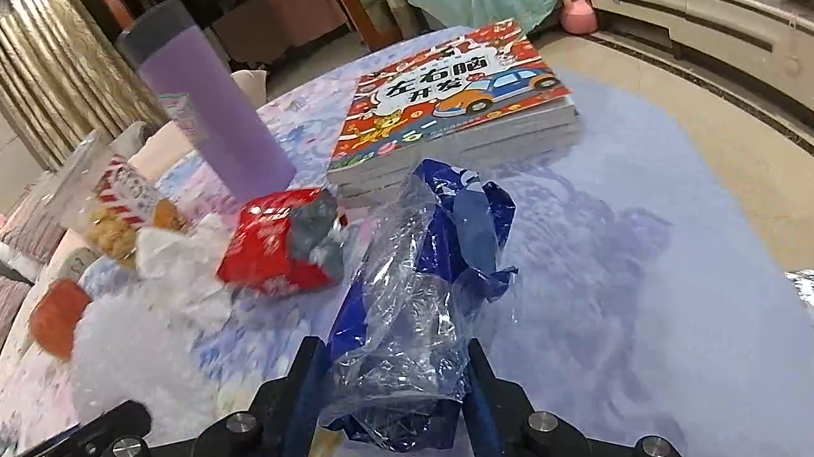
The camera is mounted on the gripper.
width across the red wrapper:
0.064 meters
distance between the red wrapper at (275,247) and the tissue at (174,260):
0.090 meters
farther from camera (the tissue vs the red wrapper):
the tissue
